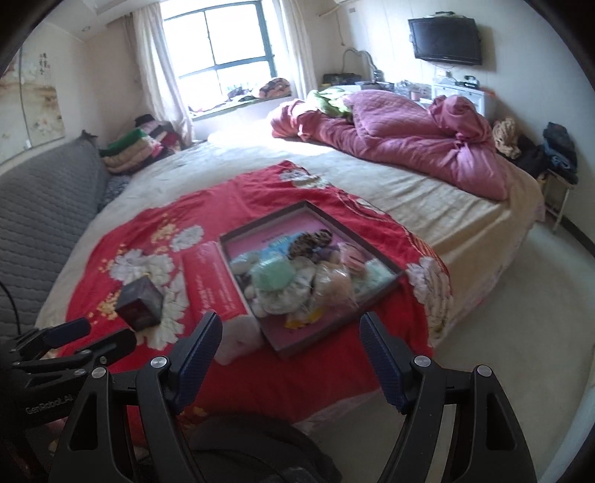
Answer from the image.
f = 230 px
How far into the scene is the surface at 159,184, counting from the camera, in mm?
~1046 millimetres
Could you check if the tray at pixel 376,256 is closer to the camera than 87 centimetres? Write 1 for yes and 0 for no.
1
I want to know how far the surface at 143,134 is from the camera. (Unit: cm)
~149.4 centimetres
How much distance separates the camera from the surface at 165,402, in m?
~0.055 metres
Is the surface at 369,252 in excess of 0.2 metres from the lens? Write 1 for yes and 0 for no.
1
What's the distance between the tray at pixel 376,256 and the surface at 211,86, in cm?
~369.1 centimetres
